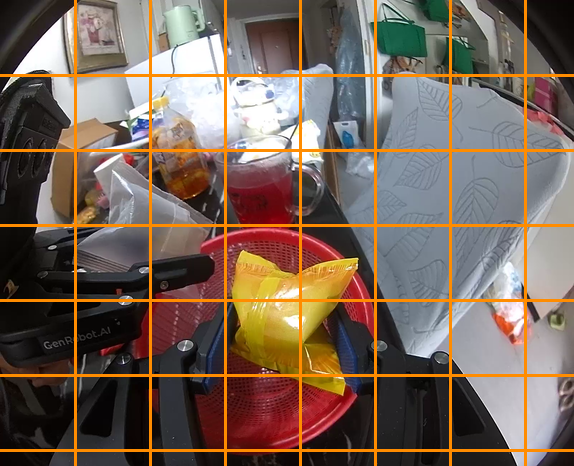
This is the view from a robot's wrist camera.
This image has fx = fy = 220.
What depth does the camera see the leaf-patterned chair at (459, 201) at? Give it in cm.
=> 28.3
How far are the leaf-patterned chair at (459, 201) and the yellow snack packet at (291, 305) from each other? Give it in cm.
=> 36.8
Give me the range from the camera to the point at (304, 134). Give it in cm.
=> 35.7
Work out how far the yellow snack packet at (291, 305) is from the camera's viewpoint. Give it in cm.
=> 9.2
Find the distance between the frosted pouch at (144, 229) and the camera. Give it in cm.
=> 11.1
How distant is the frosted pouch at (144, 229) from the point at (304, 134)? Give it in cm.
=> 33.1
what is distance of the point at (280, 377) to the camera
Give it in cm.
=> 15.4
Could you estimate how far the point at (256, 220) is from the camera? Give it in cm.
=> 24.9
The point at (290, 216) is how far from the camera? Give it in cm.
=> 26.6
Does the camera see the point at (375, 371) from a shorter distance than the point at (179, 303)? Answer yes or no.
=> Yes.
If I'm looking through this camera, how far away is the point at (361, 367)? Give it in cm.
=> 6.5
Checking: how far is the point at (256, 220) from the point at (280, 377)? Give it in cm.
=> 16.7
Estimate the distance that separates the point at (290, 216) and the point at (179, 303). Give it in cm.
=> 16.0
